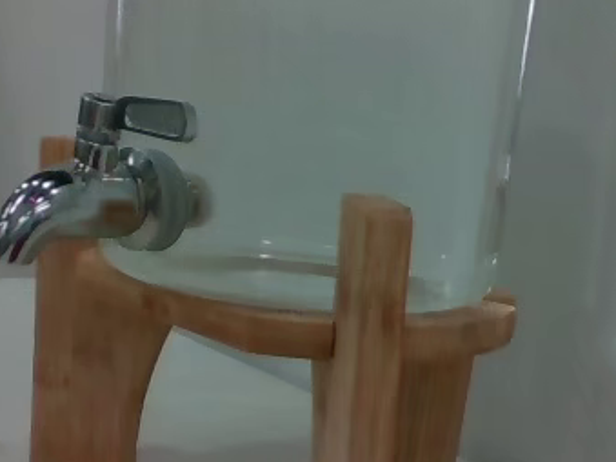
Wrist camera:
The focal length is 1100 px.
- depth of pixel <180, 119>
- 12.1 in.
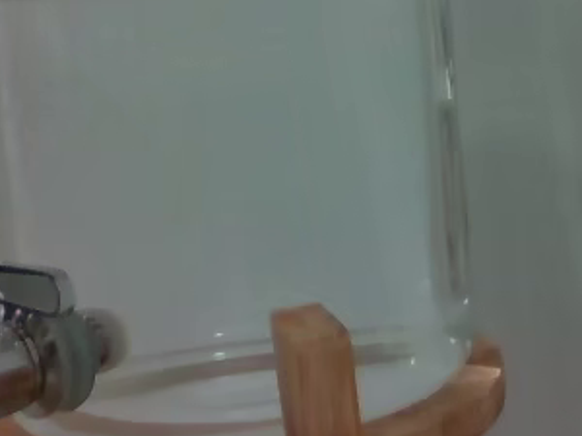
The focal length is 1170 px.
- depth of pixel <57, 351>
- 13.1 in.
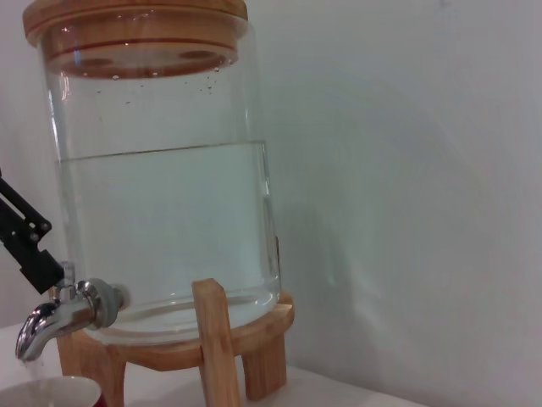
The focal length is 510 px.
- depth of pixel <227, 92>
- 13.8 in.
